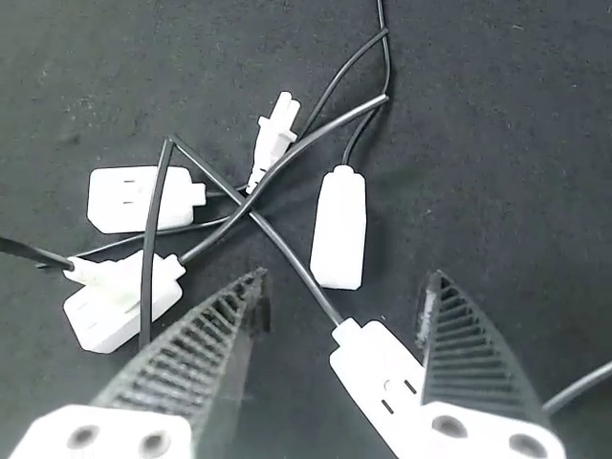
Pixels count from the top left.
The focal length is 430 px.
Which one is less deep in the scene, pixel (360, 169) or the long socket located at (339, 228)?
long socket located at (339, 228)

Which one is less deep in the scene, pixel (331, 392) or pixel (150, 417)?
pixel (150, 417)

Which one is less deep in the scene, pixel (225, 301) or pixel (425, 109)?
pixel (225, 301)

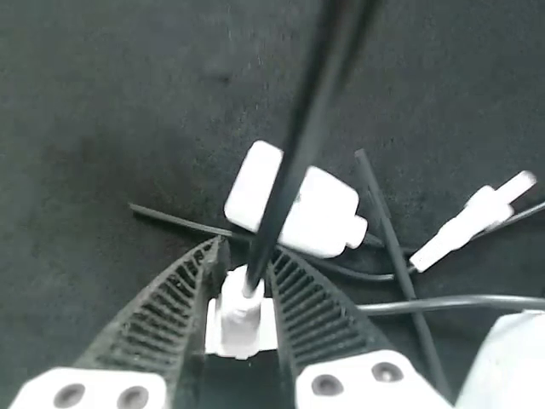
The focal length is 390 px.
Which one is less deep in the scene, pixel (35, 32) or pixel (348, 313)?
pixel (348, 313)

Which one is less deep in the scene, the small white plug located at (234, 320) or pixel (318, 365)?
pixel (318, 365)

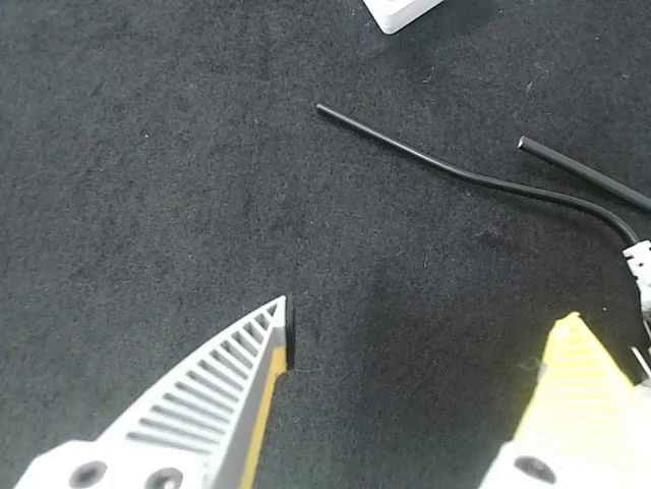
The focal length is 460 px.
Which one is less deep in the scene, pixel (186, 37) or pixel (229, 324)?
pixel (229, 324)

